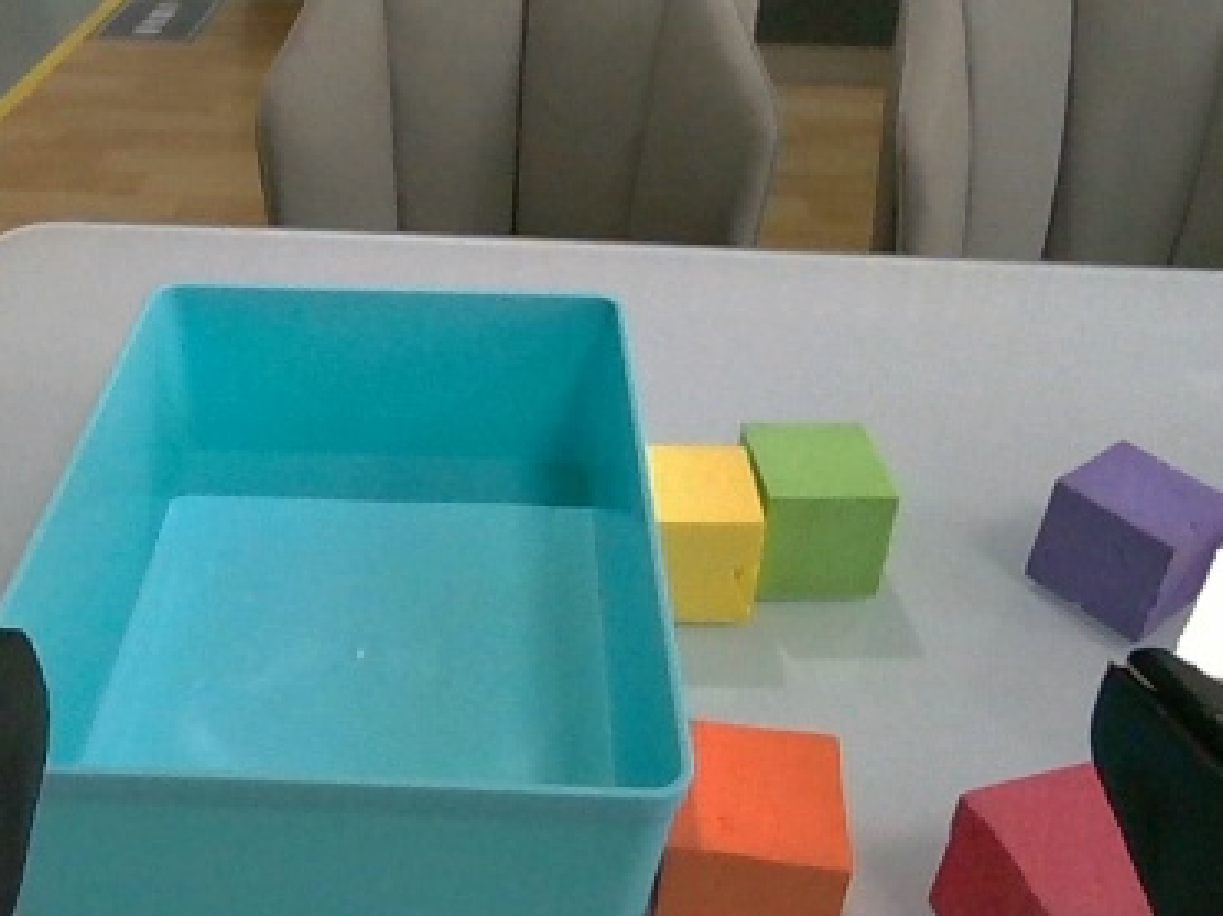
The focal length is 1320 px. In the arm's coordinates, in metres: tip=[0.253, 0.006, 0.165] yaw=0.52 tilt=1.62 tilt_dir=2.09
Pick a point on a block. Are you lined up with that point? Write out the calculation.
Block: at (1042, 904)
Going straight down, the gripper lands: below the picture
Error right in the picture ≈ 0.186 m
Error up in the picture ≈ 0.213 m
Picture right, in the arm's axes = (cos(yaw), sin(yaw)) = (cos(0.52), sin(0.52)) = (0.868, 0.497)
Picture up, in the arm's axes = (-sin(yaw), cos(yaw)) = (-0.497, 0.868)
Move = error right × picture right + error up × picture up = 0.186 × (0.868, 0.497) + 0.213 × (-0.497, 0.868) = (0.056, 0.277) m
New position = tip + move = (0.253, 0.006) + (0.056, 0.277) = (0.309, 0.283) m
Distance to move = √(0.056² + 0.277²) = 0.283 m
Lined up (within 0.02 m)? 0.283 ≥ 0.02, so no
